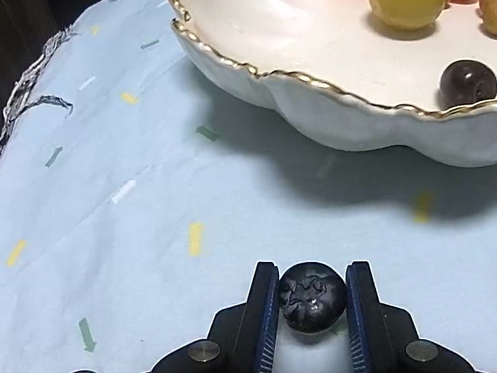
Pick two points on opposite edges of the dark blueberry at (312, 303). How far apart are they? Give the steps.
Physical span ≈ 2.3 cm
Edges: (312, 262), (312, 333)
Span in pixels = 333 - 262 = 71 px
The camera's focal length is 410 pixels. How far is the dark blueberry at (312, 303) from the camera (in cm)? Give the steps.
Depth = focal length × physical span / span in pixels = 410 × 2.3 / 71 = 13.3 cm
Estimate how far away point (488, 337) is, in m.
0.13
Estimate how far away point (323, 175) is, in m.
0.18
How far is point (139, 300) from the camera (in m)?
0.14
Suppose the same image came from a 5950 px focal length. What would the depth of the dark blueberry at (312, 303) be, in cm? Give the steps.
Depth = focal length × physical span / span in pixels = 5950 × 2.3 / 71 = 192.7 cm
